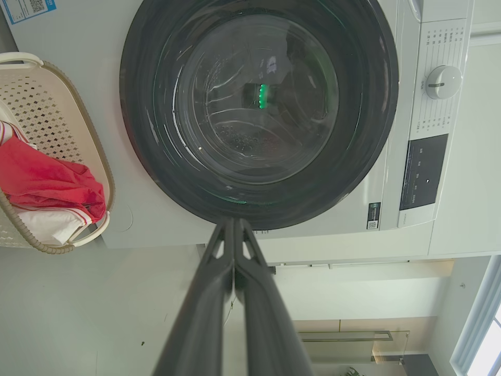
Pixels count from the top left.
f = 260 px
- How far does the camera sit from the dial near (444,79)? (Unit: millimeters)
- 365 millimeters
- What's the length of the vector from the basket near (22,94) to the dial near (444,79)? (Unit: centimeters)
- 67.4 centimeters
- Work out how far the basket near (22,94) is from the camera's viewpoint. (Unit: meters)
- 0.424 meters
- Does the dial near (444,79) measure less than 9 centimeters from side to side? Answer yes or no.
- yes
